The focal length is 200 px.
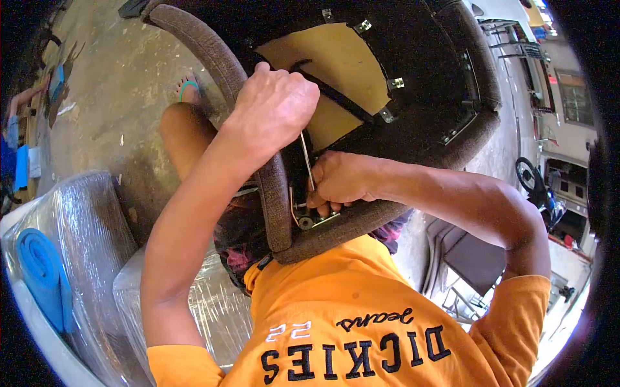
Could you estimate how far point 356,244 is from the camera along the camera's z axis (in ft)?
1.012

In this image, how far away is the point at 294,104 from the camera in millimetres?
184

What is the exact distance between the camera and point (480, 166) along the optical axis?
1.184 m

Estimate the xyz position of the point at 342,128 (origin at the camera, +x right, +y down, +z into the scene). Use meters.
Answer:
(0.120, -0.179, 0.549)

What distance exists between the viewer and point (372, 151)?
56.8 cm

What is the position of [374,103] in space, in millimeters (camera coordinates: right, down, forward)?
(215, -253, 514)

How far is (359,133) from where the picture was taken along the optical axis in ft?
1.810

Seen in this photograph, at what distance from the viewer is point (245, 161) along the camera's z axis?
0.555 feet

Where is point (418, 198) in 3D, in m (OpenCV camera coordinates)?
(0.129, 0.009, 0.191)

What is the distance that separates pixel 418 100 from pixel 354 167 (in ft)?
1.620

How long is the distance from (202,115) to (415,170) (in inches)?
15.58

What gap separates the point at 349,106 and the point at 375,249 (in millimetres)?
407

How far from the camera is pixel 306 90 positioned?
0.622 ft

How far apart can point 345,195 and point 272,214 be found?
0.097m

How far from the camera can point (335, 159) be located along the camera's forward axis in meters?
0.240

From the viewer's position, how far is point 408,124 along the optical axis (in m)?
0.529
